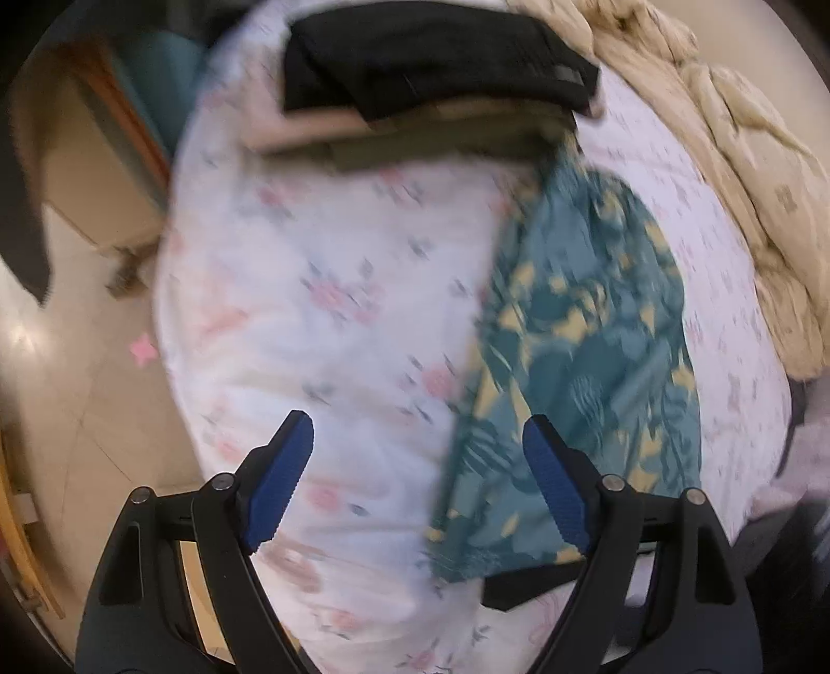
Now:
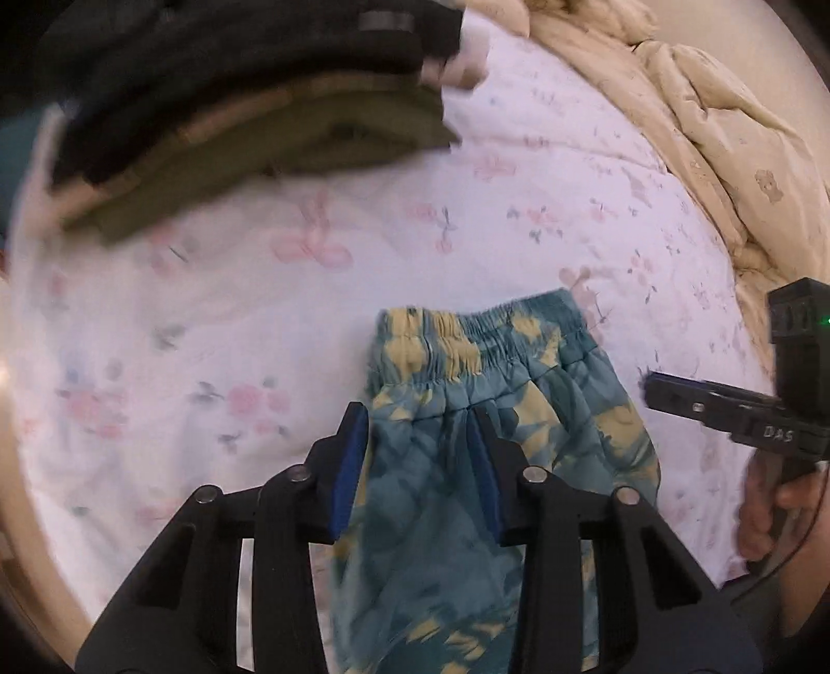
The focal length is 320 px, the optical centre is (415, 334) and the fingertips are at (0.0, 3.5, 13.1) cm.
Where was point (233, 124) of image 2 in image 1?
[476, 115]
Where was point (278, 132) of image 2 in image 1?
[492, 126]
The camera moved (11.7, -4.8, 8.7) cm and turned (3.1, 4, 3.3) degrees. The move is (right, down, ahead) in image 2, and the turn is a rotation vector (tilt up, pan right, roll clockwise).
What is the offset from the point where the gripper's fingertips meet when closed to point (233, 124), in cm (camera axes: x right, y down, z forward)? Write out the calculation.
In image 1: (476, 115)
Lens distortion: too large to triangulate
Estimated depth ≈ 12.5 cm
Right of the camera ≈ -9.9 cm
Down from the camera ≈ -11.4 cm
From the fingertips = (right, down, depth) - fingertips = (-9.9, -11.4, 12.5) - (0.0, 3.5, 13.1) = (-9.9, -14.9, -0.6) cm
Would closing now pinch that exact spot? no
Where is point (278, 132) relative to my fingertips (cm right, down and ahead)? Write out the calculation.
In image 1: (492, 126)
Lens distortion: too large to triangulate
Estimated depth ≈ 14.5 cm
Right of the camera ≈ -7.9 cm
Down from the camera ≈ -11.6 cm
From the fingertips = (right, down, depth) - fingertips = (-7.9, -11.6, 14.5) - (0.0, 3.5, 13.1) = (-7.9, -15.1, 1.4) cm
Would closing now pinch that exact spot? no
